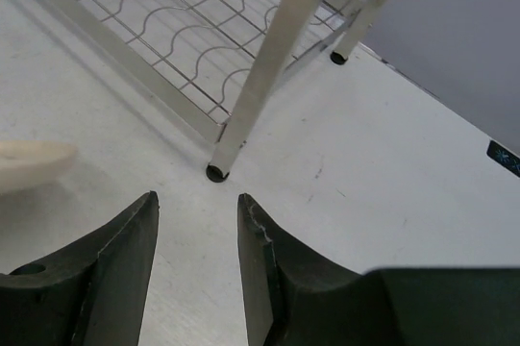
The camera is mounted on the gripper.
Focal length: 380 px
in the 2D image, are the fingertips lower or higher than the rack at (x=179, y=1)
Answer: lower
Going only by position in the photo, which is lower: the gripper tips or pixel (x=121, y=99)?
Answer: the gripper tips
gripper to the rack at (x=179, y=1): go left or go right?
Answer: left
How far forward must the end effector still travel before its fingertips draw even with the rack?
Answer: ~39.7cm
